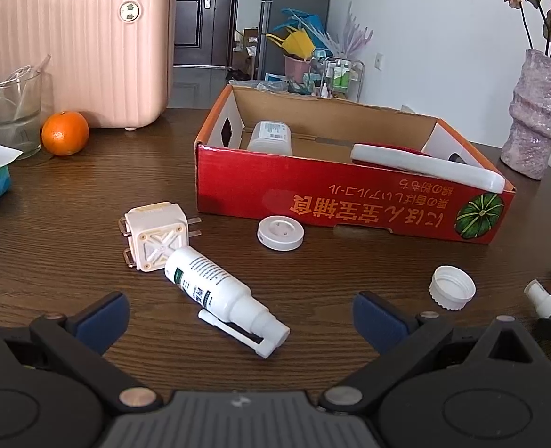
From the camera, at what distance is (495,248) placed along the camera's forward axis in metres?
0.345

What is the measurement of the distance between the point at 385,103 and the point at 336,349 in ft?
5.613

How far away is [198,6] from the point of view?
12.638ft

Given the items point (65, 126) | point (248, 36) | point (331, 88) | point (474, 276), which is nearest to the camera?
point (474, 276)

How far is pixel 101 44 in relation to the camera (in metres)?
0.371

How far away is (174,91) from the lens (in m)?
3.296

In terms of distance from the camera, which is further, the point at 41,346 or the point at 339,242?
the point at 339,242

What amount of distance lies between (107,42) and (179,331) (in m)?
0.374

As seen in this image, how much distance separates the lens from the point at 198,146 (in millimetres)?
285

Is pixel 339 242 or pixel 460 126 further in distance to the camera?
pixel 460 126

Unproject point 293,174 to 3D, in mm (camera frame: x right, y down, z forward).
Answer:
(15, -42, 297)

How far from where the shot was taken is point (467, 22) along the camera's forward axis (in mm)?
969

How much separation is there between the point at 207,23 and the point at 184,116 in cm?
429.9

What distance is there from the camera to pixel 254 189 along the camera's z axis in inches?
12.09

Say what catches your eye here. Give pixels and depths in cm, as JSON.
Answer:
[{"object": "pink case", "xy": [75, 50], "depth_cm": 36.7}, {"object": "wooden table", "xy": [56, 252], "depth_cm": 25.2}, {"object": "cream plug adapter", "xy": [155, 236], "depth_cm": 24.2}, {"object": "white spray bottle", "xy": [225, 299], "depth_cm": 21.5}]

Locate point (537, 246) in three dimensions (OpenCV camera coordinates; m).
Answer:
(0.338, 0.033, 0.361)

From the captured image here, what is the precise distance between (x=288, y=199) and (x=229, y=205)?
0.176 feet

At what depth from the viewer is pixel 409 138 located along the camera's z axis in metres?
0.509
